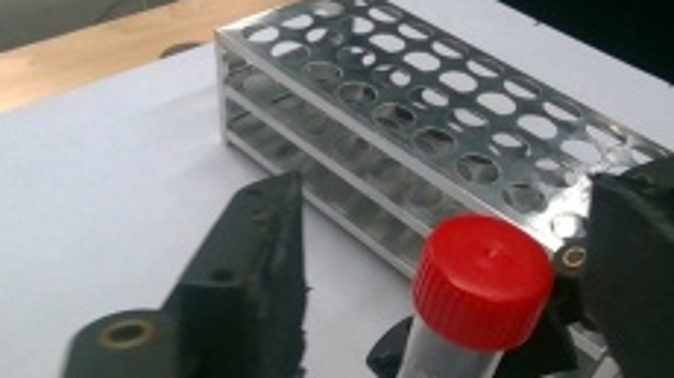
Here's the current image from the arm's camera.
Input: To slide the red cap near column 482, row 285 away from the centre of the photo, which side of it should I push, left or right?
Output: Left
Input: Someone sharing the camera's viewpoint is told to glance toward the red cap near column 482, row 285. With 12 o'clock straight ahead, should they glance nearer 9 o'clock or 3 o'clock?
Output: 3 o'clock
